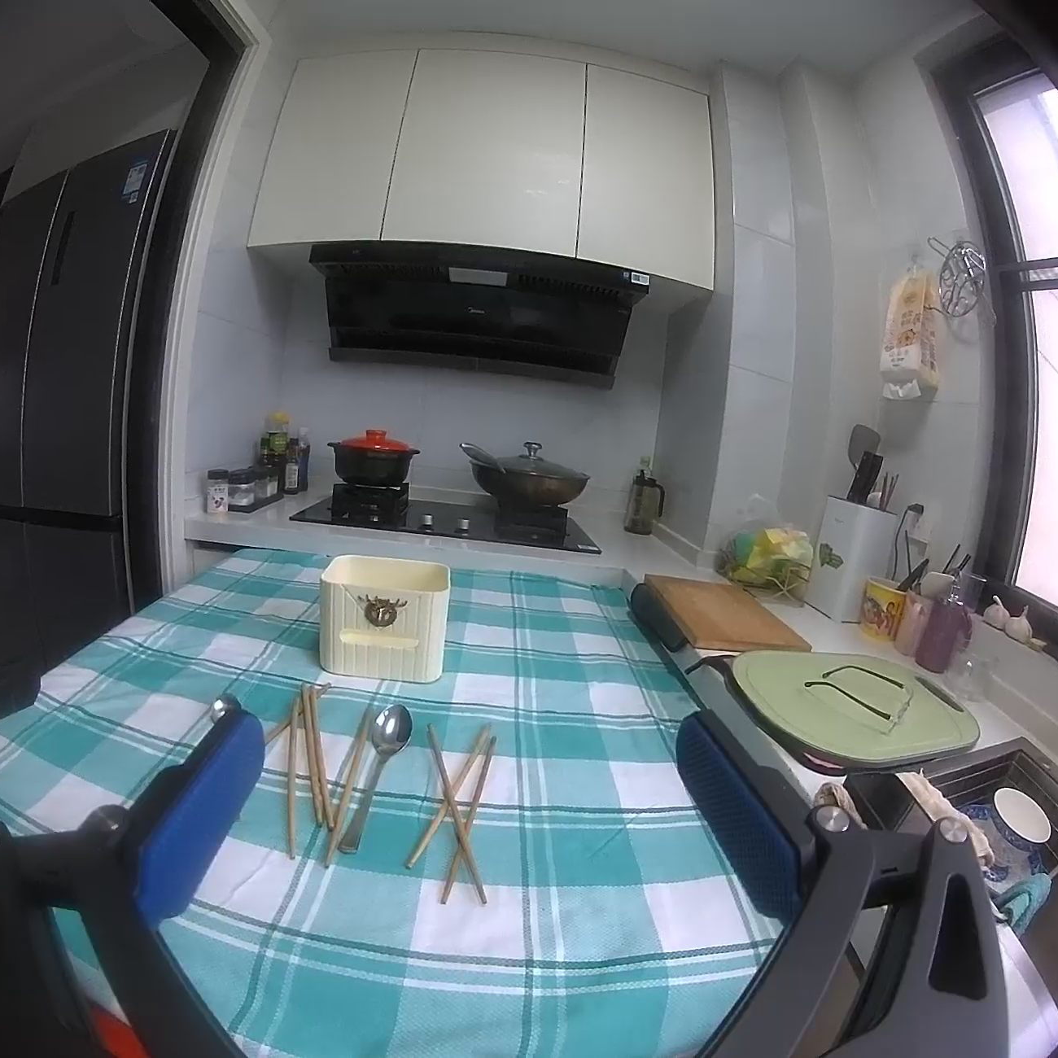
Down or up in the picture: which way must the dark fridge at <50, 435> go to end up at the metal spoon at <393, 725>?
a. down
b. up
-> a
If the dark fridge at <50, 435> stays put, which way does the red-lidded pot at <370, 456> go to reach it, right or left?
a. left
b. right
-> a
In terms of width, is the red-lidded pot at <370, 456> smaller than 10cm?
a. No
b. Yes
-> a
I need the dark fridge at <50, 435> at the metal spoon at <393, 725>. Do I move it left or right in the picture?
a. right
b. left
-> a
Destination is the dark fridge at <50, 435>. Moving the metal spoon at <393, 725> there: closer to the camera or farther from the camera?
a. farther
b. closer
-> a
